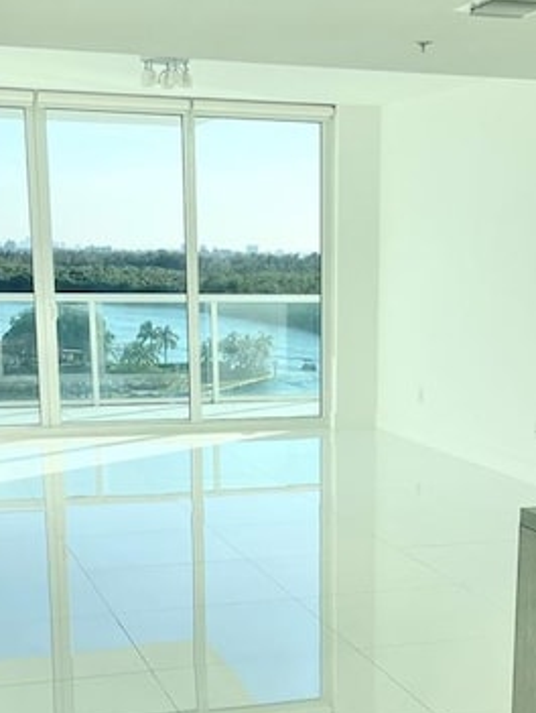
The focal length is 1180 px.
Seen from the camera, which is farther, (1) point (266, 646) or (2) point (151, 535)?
(2) point (151, 535)

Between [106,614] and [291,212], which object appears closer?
[106,614]

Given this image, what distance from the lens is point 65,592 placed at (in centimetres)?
526

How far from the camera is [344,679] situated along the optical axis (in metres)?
4.02

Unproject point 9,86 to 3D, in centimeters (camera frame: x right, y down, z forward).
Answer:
(-199, -204, 978)

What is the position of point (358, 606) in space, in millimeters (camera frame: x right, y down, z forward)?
(385, 1068, 4948)

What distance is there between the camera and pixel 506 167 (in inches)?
328

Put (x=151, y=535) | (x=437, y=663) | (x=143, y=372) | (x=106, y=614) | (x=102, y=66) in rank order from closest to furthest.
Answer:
1. (x=437, y=663)
2. (x=106, y=614)
3. (x=151, y=535)
4. (x=102, y=66)
5. (x=143, y=372)

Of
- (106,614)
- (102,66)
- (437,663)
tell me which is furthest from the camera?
(102,66)

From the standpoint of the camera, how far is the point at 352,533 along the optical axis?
251 inches

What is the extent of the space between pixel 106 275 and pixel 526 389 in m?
4.01

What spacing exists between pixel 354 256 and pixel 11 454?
3.41 meters

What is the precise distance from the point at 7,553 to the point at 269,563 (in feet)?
4.40

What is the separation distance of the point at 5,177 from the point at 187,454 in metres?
2.82

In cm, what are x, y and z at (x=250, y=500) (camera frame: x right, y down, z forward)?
(-11, 90, 732)

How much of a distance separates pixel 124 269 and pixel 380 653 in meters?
6.52

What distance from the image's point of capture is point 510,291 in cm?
821

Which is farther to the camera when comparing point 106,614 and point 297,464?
point 297,464

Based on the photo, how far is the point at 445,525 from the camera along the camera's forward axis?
258 inches

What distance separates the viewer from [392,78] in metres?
8.27

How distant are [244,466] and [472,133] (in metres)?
2.92

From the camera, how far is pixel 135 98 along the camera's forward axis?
1015 cm

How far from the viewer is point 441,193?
930 centimetres
